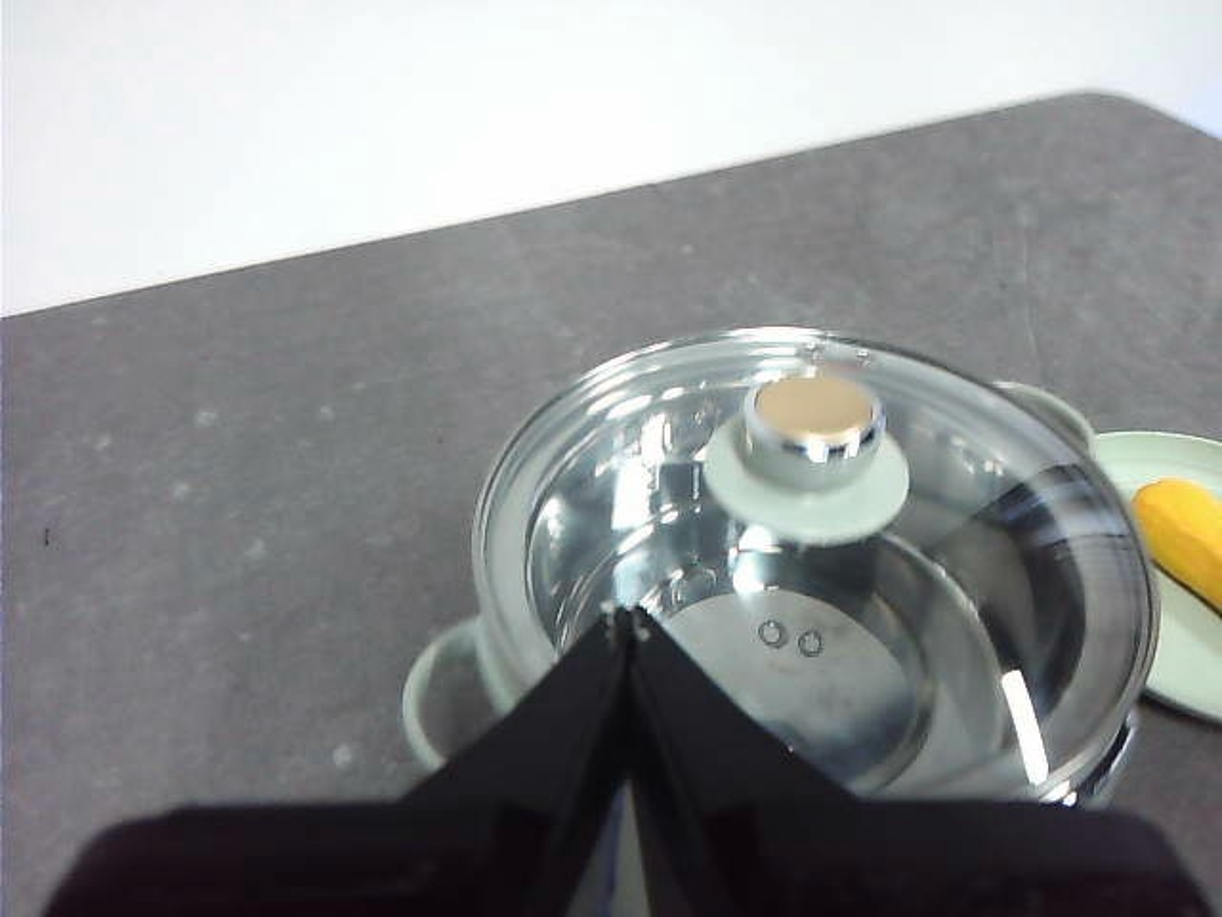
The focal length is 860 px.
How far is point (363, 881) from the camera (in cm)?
5.2
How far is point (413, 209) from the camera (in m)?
0.768
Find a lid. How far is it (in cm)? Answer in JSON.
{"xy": [892, 562], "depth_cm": 41.1}
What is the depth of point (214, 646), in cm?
45.7
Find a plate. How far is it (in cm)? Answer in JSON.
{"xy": [1186, 677], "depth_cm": 42.0}
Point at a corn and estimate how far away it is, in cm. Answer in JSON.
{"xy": [1177, 511], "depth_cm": 46.1}
